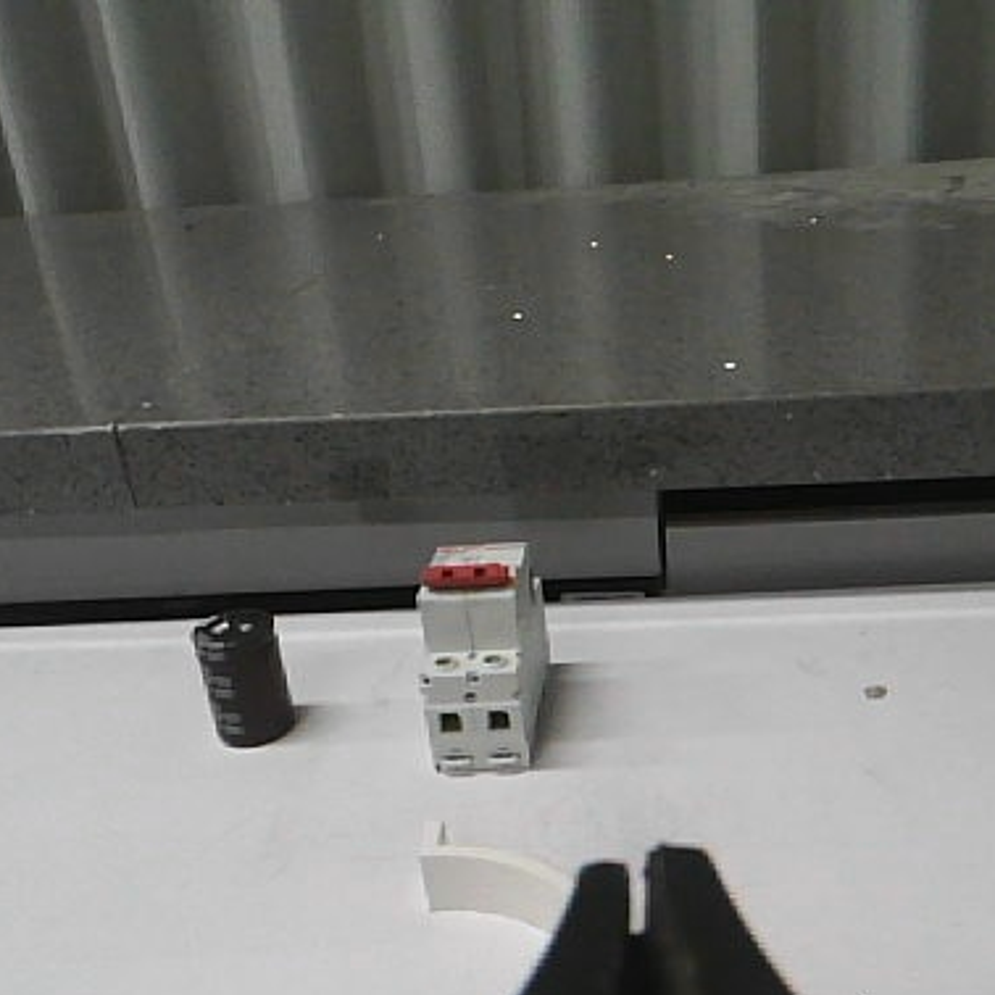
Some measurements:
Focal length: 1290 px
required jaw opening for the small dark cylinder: 3 cm
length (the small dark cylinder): 5 cm
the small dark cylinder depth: 48 cm
